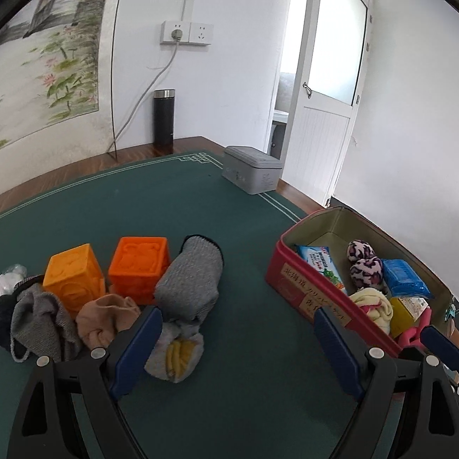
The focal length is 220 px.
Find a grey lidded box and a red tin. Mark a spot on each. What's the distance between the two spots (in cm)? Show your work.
Grey lidded box: pixel (252, 173), depth ≈ 39.0 cm
Red tin: pixel (305, 282), depth ≈ 21.4 cm
Offset across the image ≈ 18.1 cm
Depth offset = 39.0 − 21.4 = 17.6 cm
Straight-line distance = √(offset across the image² + depth offset²) = √(18.1² + 17.6²) = 25.2 cm
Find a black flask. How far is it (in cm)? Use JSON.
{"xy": [164, 120], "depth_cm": 57.9}
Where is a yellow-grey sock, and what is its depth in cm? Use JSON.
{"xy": [178, 350], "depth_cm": 15.0}
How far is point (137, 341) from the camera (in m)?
0.080
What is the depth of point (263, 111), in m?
0.816
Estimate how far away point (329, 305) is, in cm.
19.8
